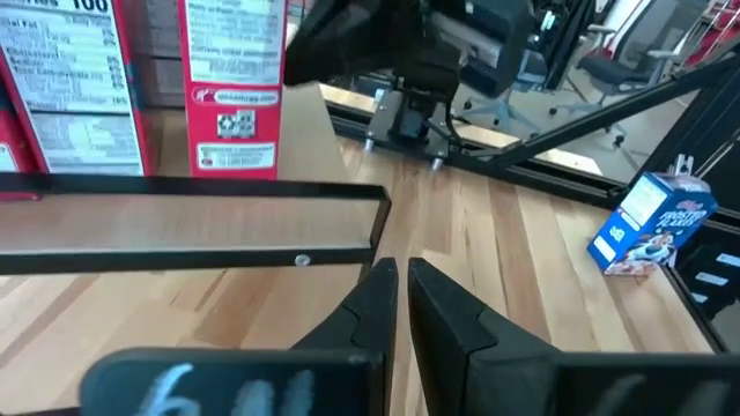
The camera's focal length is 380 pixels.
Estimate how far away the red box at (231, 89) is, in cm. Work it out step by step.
True size ≈ 4.1 cm
Edges: (185, 89), (281, 89)
Size in pixels = 281 - 185 = 96 px
Depth = focal length · true size / size in pixels = 380 · 4.1 / 96 = 16.2 cm
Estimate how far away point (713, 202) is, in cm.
39.1
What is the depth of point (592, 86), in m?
3.417
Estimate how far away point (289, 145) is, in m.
0.247
